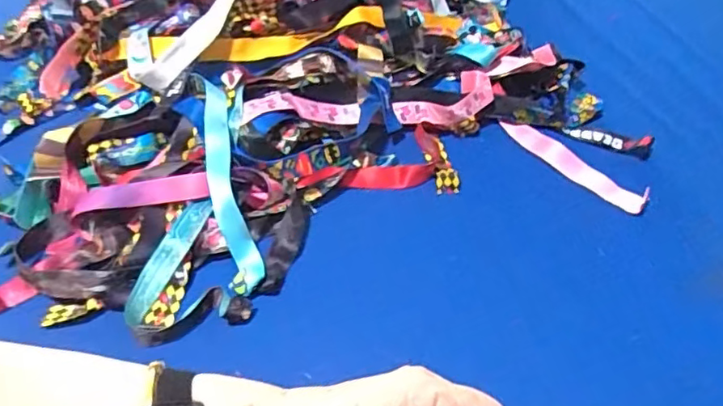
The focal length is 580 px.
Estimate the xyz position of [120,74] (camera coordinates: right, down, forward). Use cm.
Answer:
(-23.2, -12.4, 55.7)

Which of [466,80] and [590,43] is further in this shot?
[590,43]

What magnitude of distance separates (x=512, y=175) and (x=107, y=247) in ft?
1.181

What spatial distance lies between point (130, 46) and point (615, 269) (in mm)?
483

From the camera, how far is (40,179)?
1.578 feet

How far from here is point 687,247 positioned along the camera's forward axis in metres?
0.514

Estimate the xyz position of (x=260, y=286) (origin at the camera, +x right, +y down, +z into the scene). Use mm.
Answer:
(-77, 64, 443)

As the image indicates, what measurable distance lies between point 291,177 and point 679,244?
0.348 metres

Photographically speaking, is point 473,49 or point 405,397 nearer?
point 405,397

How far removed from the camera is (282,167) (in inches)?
18.76

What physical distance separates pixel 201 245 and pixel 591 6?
641 millimetres

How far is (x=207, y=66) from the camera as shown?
546 mm

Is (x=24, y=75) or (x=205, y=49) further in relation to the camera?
(x=24, y=75)

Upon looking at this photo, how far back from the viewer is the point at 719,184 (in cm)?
56.1

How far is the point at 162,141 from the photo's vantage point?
1.657 feet

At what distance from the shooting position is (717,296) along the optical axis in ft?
1.576

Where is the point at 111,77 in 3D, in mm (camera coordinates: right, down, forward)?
(-243, -122, 562)

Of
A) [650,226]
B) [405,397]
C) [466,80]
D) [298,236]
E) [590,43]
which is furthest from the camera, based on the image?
[590,43]

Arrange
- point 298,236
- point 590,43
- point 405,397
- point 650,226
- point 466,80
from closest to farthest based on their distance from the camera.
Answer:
point 405,397, point 298,236, point 650,226, point 466,80, point 590,43

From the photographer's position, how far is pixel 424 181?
52.9 centimetres

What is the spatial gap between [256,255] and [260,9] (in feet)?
0.837

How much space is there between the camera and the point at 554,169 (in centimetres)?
55.7

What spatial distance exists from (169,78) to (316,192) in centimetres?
16.6
